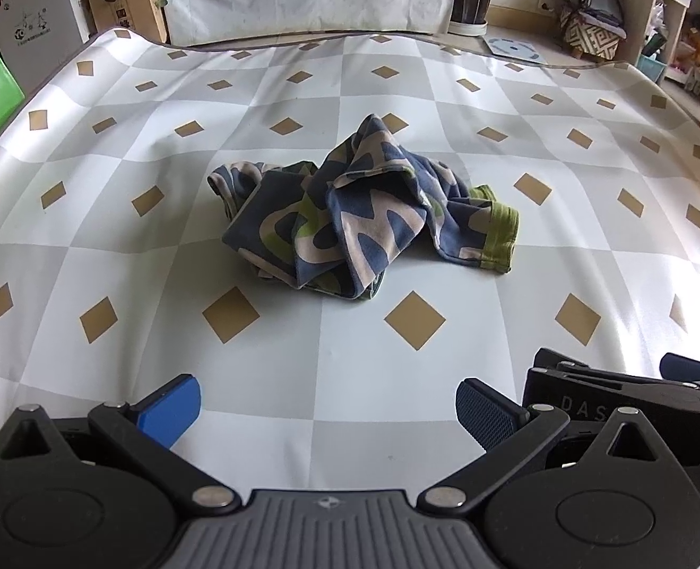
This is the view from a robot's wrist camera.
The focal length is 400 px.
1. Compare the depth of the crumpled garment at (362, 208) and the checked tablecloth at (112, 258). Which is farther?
the checked tablecloth
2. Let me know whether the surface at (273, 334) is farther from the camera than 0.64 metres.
no
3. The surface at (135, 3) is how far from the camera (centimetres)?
111.8 centimetres
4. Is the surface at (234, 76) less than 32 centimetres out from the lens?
no
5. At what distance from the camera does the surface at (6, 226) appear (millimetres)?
424 millimetres
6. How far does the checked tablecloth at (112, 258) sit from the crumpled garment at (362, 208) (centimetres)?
31.6 centimetres
